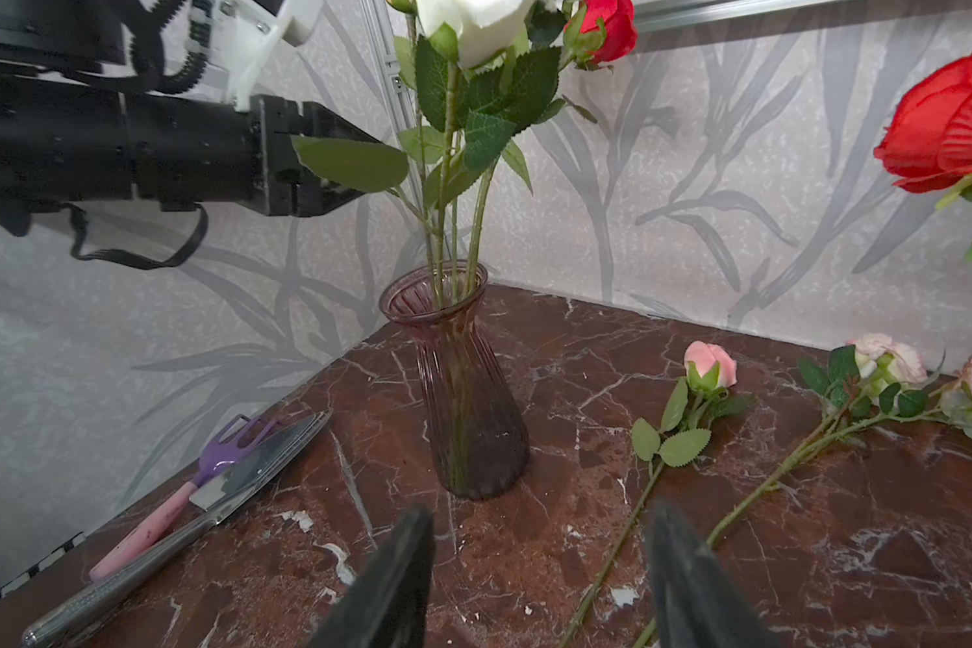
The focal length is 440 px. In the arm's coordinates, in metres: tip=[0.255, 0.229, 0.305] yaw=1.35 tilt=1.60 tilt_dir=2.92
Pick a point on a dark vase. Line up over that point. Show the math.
Dark vase: pixel (476, 430)
Where the gripper would land: below the picture
Gap right in the picture ≈ -0.093 m
Gap up in the picture ≈ 0.259 m
Picture right, in the arm's axes = (cos(yaw), sin(yaw)) = (cos(1.35), sin(1.35)) = (0.219, 0.976)
Picture up, in the arm's axes = (-sin(yaw), cos(yaw)) = (-0.976, 0.219)
Move = gap right · picture right + gap up · picture up = -0.093 · (0.219, 0.976) + 0.259 · (-0.976, 0.219) = (-0.273, -0.034) m
New position = tip + move = (0.255, 0.229) + (-0.273, -0.034) = (-0.018, 0.195) m
Length of the move = √((-0.273)² + (-0.034)²) = 0.275 m
Lined up already (within 0.02 m)? 0.275 ≥ 0.02, so no
